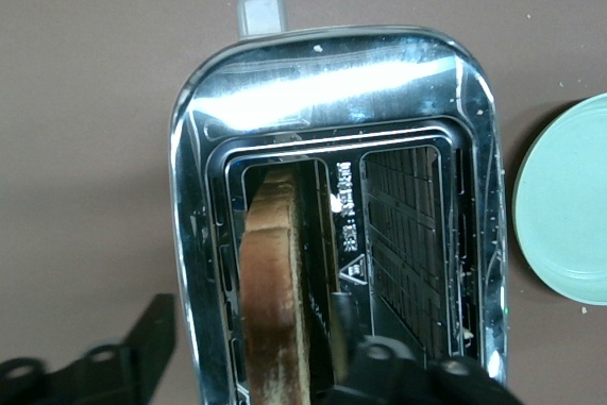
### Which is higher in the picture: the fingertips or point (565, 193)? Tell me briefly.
In the picture, point (565, 193) appears higher than the fingertips.

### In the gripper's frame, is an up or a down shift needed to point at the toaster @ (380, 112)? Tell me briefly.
Move up.

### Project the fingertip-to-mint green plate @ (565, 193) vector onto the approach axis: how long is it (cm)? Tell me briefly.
About 21.9 cm, forward only.

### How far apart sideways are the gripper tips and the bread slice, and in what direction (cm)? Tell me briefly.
It's 0.8 cm right.

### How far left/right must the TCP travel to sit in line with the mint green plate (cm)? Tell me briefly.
Best guess: 27.7 cm right.

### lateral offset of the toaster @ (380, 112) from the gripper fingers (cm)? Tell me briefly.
Roughly 5.4 cm right for the toaster.

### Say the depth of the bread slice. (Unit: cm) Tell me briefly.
I'd estimate 14.6 cm.

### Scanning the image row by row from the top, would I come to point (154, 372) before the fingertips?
No.

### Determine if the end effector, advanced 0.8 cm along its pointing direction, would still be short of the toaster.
Yes

